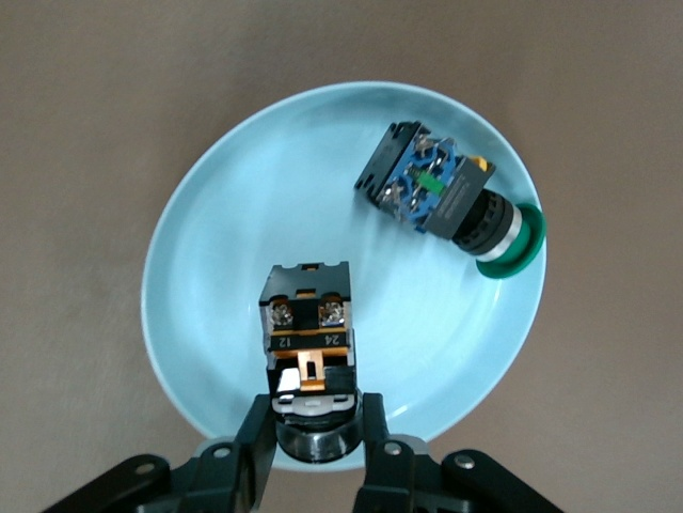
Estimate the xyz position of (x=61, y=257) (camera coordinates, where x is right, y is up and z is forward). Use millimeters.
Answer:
(-112, 2, 162)

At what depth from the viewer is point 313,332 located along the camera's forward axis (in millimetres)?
129

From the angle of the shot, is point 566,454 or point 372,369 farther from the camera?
point 566,454

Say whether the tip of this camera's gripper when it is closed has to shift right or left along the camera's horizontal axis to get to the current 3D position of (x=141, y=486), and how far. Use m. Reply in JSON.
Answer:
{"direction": "left", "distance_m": 0.040}

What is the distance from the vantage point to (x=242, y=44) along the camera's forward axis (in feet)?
0.505

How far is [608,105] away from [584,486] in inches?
10.98

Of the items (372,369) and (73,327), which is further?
(372,369)

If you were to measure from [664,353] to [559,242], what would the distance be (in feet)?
0.458

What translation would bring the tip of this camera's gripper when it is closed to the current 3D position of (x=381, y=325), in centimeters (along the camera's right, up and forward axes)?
(2.9, 2.9, 4.9)

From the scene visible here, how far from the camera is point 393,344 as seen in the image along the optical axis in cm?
21.9

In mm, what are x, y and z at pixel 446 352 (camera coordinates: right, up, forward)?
(56, -50, 229)

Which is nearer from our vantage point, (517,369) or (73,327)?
(73,327)

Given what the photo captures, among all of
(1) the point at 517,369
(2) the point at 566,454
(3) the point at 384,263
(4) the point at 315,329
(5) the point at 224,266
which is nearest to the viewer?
(4) the point at 315,329

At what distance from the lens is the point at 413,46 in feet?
0.561

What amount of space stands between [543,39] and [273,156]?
133mm

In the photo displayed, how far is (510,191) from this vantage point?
7.37 inches

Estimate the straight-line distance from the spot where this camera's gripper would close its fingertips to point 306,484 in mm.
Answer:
102

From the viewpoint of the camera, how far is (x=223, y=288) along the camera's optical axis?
0.182 m

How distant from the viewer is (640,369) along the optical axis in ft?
0.931

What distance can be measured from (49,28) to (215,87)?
5.4 centimetres

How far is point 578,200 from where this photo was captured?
22.0 cm

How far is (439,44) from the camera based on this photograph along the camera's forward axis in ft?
0.569

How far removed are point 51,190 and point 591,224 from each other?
258 millimetres

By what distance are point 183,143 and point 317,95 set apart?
0.184 feet

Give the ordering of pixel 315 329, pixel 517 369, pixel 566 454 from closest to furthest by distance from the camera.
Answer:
pixel 315 329 → pixel 517 369 → pixel 566 454

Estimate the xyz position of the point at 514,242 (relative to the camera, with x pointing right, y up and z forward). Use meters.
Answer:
(0.073, 0.008, 0.177)

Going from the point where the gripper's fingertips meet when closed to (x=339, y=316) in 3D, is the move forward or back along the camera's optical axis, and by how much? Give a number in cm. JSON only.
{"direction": "back", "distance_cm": 3.6}
